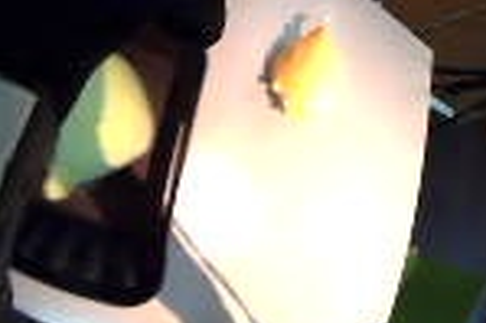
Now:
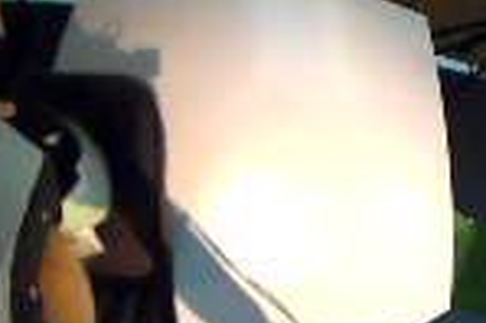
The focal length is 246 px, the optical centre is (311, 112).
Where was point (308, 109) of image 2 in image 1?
[308, 103]
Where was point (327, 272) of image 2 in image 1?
[288, 264]
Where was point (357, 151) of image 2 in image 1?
[340, 155]
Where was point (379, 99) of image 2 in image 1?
[371, 113]
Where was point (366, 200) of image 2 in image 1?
[338, 203]
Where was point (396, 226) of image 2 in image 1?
[357, 234]
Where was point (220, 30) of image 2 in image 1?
[246, 3]
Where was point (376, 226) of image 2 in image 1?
[341, 230]
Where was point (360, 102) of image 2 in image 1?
[354, 110]
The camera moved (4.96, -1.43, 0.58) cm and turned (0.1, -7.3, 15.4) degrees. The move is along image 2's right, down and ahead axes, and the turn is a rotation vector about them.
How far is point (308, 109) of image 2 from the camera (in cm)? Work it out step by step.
Same point in image 1: (308, 103)
Lens distortion: small
Without the rotation = (308, 103) rotated by (-0.1, 7.3, -15.4) degrees = (337, 100)
Parallax in x = 337 − 308 = 29 px
Pixels from centre = 337 − 311 = 26 px
Depth = (focal length × move right − pixels from centre × move ahead) ÷ parallax = (246 × 4.96 − 26 × 0.58) ÷ 29 = (1220.16 − 15.08) ÷ 29 = 1205.08 ÷ 29 = 41.6 cm
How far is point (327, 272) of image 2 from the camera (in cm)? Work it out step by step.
Same point in image 1: (288, 264)
Lens distortion: too large to triangulate
Estimated depth ≈ 35.4 cm
